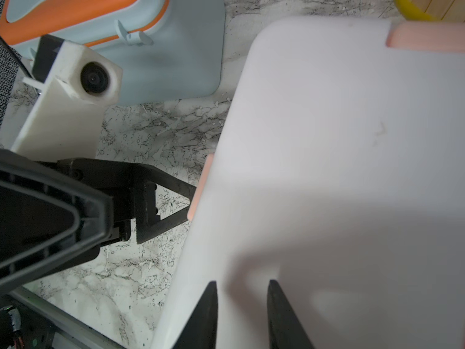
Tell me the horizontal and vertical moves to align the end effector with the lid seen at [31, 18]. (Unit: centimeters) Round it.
left by 20 cm, then up by 13 cm
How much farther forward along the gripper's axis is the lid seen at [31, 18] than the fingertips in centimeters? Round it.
17 cm
